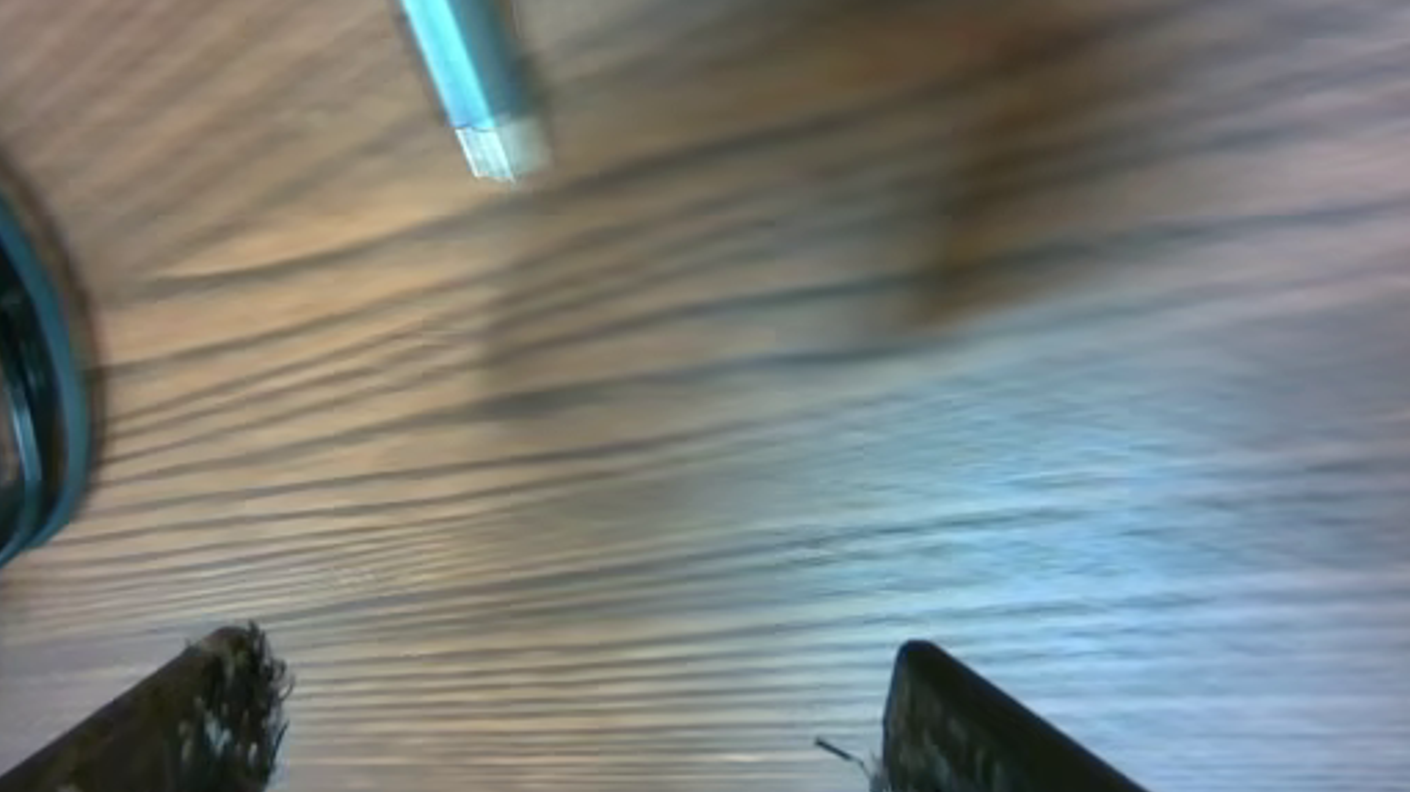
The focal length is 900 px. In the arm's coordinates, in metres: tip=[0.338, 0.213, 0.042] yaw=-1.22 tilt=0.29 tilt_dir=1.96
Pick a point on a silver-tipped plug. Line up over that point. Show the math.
Silver-tipped plug: at (453, 12)
Going straight down, the gripper lands at: (685, 448)
Gap right in the picture ≈ -0.036 m
Gap up in the picture ≈ 0.062 m
Picture right, in the arm's axes = (cos(yaw), sin(yaw)) = (cos(-1.22), sin(-1.22)) = (0.344, -0.939)
Picture up, in the arm's axes = (-sin(yaw), cos(yaw)) = (0.939, 0.344)
Move = gap right × picture right + gap up × picture up = -0.036 × (0.344, -0.939) + 0.062 × (0.939, 0.344) = (0.046, 0.055) m
New position = tip + move = (0.338, 0.213) + (0.046, 0.055) = (0.384, 0.268) m
Length of the move = √(0.046² + 0.055²) = 0.072 m
Already lined up (within 0.02 m)? 0.072 ≥ 0.02, so no
